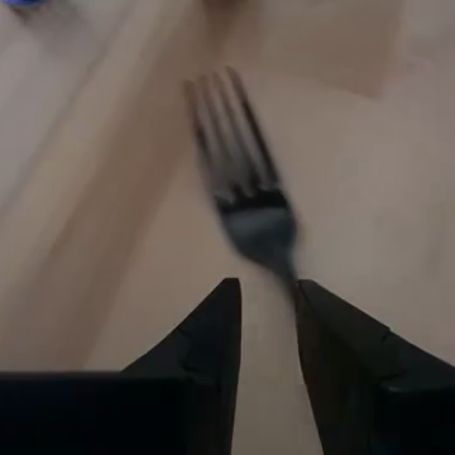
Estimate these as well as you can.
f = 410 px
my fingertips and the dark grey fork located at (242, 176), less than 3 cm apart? no
